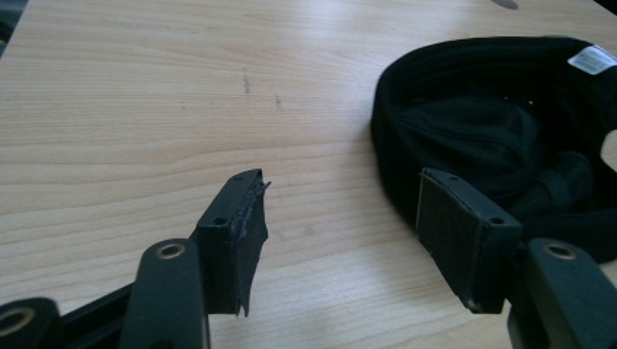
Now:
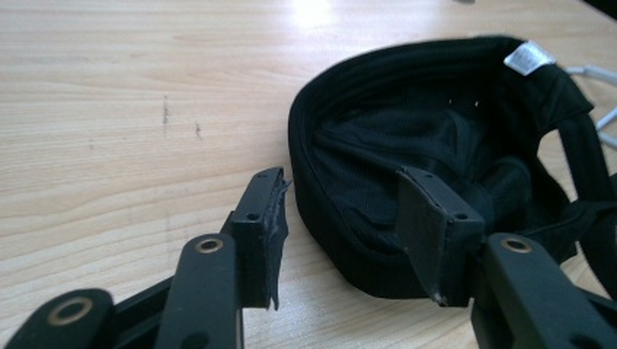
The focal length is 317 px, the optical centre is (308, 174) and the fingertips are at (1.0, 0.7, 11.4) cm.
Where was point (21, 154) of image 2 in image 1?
[122, 109]
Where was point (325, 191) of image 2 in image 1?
[406, 167]
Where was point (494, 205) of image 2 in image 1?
[569, 189]
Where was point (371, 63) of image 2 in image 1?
[443, 53]
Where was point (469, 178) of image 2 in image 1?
[531, 167]
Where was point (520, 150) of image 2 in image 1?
[581, 146]
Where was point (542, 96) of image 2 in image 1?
[609, 96]
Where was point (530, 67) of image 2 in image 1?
[598, 68]
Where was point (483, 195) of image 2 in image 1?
[559, 180]
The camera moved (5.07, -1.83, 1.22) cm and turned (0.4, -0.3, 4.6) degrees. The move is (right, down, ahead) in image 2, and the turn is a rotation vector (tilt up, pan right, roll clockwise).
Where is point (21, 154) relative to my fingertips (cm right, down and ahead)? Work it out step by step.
Match in image 1: (122, 109)
Lens distortion: small
Without the rotation = (122, 109) rotated by (-0.4, 0.3, -4.6) degrees = (120, 126)
Shift in x = 120 − 21 = 99 px
Pixels from centre = 120 − 308 = -188 px
Depth = (focal length × move right − pixels from centre × move ahead) / shift = (317 × 5.07 − (-188) × 1.22) / 99 = (1607.19 − (-229.36)) / 99 = 1836.55 / 99 = 18.6 cm
Right of the camera ≈ -17.1 cm
Down from the camera ≈ -1.2 cm
From the fingertips = (right, down, depth) − fingertips = (-17.1, -1.2, 18.6) − (1.0, 0.7, 11.4) = (-18.1, -1.9, 7.2) cm
Between the fingers? no
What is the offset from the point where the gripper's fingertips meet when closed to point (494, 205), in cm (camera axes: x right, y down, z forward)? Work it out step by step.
Match in image 1: (569, 189)
Lens distortion: small
Without the rotation = (569, 189) rotated by (-0.4, 0.3, -4.6) degrees = (572, 170)
Shift in x = 572 − 494 = 78 px
Pixels from centre = 572 − 308 = 264 px
Depth = (focal length × move right − pixels from centre × move ahead) / shift = (317 × 5.07 − 264 × 1.22) / 78 = (1607.19 − 322.08) / 78 = 1285.11 / 78 = 16.5 cm
Right of the camera = (x − centre x) × depth / focal length = (494 − 308) × 16.5 / 317 = 9.7 cm
Down from the camera = (y − centre y) × depth / focal length = (205 − 174) × 16.5 / 317 = 1.6 cm
From the fingertips = (right, down, depth) − fingertips = (9.7, 1.6, 16.5) − (1.0, 0.7, 11.4) = (8.7, 0.9, 5.1) cm
Between the fingers? no
